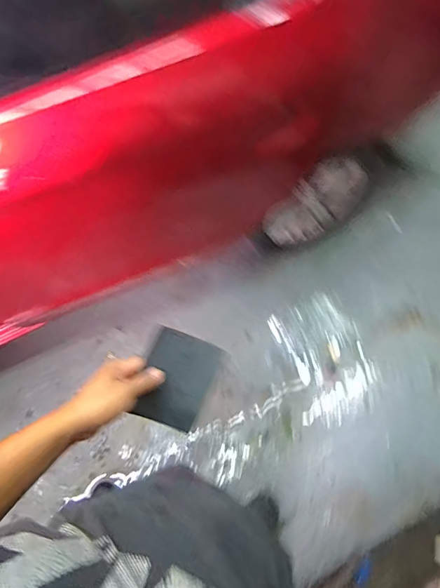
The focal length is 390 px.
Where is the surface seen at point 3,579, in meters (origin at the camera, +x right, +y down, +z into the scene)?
(-0.135, 0.177, 0.243)

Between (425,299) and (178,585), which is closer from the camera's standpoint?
(178,585)

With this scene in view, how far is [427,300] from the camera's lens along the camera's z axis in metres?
1.536

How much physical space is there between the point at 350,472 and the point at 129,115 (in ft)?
4.249

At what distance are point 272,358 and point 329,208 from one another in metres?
0.660

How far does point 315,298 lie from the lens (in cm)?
171.8

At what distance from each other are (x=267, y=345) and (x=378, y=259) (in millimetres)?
593

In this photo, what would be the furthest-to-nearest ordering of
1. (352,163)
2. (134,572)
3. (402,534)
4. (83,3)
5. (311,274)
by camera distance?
1. (311,274)
2. (352,163)
3. (402,534)
4. (83,3)
5. (134,572)

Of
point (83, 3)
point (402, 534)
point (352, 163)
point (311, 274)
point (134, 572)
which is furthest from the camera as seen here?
point (311, 274)

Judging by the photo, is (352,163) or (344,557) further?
(352,163)

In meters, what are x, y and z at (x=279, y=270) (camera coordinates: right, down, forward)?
(0.261, -0.102, 1.701)

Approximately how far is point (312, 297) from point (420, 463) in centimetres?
73.9

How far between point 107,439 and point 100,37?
1.311 m

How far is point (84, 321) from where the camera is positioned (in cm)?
158.8

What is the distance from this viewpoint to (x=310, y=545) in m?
1.280

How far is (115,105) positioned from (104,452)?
45.33 inches

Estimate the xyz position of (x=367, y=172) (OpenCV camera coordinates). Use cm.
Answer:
(59.7, -49.2, 158.3)

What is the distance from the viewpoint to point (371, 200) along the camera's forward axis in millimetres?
1615

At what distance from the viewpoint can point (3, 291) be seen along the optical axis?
122.6 cm

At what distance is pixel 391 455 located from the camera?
1.336 m

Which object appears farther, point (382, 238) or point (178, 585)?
point (382, 238)

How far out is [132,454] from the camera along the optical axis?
4.647 ft

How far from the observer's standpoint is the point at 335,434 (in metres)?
1.400
